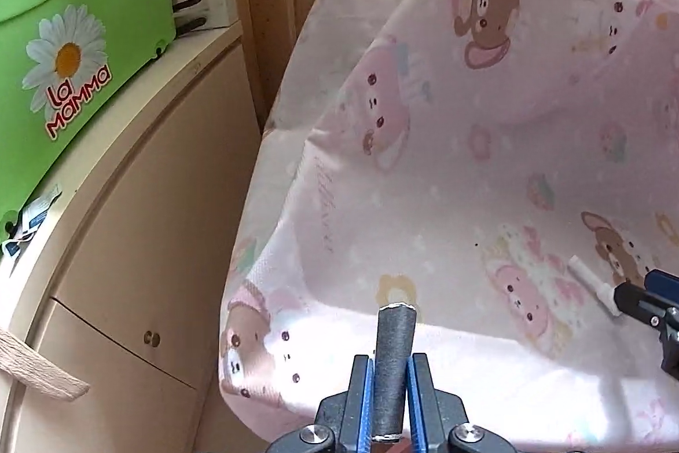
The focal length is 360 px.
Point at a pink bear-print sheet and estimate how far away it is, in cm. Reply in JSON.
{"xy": [511, 91], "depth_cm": 22.1}
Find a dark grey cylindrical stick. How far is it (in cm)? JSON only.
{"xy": [396, 319], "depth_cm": 12.9}
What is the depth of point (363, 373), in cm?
11.1
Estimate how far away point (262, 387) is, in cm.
17.4
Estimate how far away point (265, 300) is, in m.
0.182
